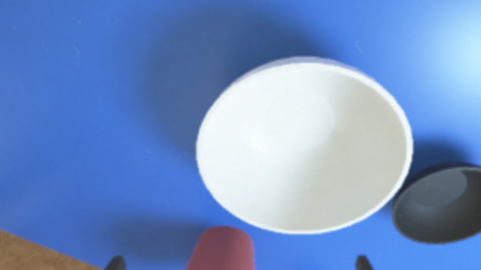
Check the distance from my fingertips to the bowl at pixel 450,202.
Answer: 10.3 in
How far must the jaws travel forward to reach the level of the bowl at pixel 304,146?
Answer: 6.0 in
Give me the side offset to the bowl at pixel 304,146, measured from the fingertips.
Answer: Right by 1.7 in
